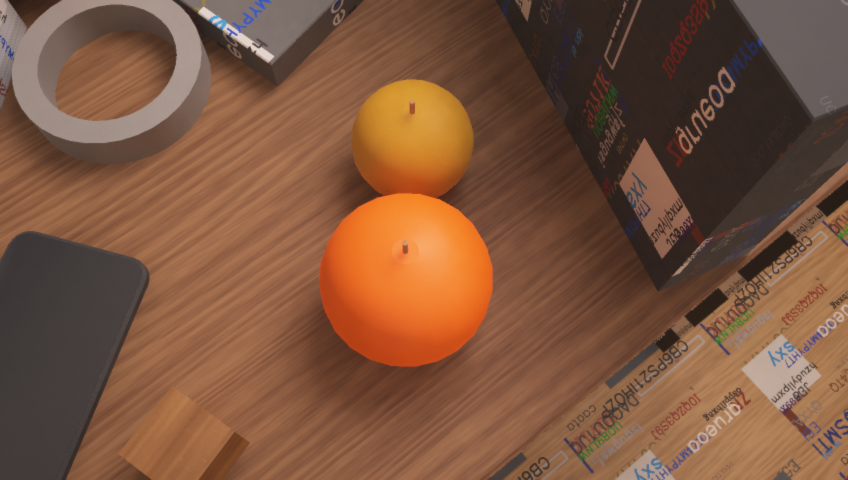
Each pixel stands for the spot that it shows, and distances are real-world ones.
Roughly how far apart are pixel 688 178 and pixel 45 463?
32.3 cm

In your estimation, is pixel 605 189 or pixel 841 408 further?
pixel 841 408

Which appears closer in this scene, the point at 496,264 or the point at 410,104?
the point at 410,104

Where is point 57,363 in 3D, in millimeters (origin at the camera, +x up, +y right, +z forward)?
(-61, -181, 397)

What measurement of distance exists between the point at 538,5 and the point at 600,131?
7.8cm

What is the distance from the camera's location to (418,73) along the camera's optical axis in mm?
471

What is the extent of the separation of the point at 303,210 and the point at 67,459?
168mm

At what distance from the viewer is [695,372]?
1.198 meters

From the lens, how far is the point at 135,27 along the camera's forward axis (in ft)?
1.566

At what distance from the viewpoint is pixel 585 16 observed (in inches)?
15.10

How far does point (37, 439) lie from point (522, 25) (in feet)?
1.102

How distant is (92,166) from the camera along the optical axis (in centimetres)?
44.6

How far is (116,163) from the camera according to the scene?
1.465 feet

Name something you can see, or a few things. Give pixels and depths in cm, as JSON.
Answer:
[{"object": "block", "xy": [183, 442], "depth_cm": 35.6}]

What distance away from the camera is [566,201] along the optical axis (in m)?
0.442

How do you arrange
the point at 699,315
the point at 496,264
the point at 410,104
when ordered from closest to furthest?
the point at 410,104, the point at 496,264, the point at 699,315

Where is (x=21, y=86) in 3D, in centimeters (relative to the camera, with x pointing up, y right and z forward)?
(8.4, -21.9, 43.7)

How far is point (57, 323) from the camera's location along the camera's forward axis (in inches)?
15.92
